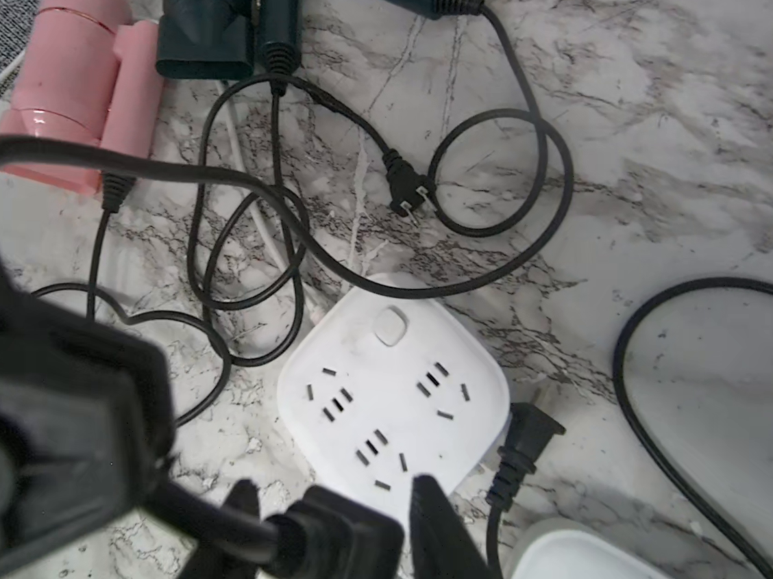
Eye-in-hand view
Do you know how far the fingertips are from the plug at pixel [411, 187] (centimetres)? Answer in JSON. Answer: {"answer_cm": 20.8}
Do you know how far the fingertips are from the white socket block at pixel [393, 393] (centimetres)? Answer in JSON. Answer: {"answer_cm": 13.5}
